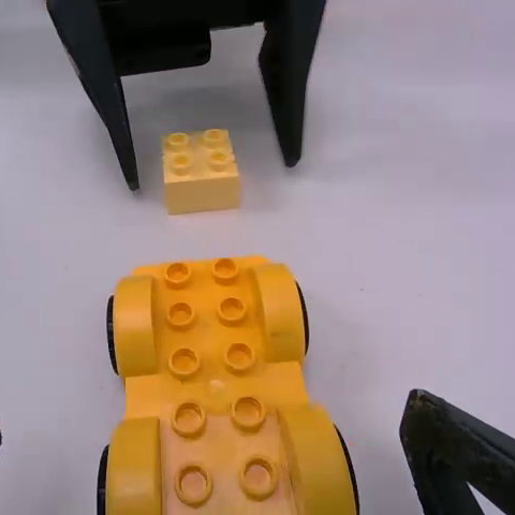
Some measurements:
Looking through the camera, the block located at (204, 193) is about 7 in away.
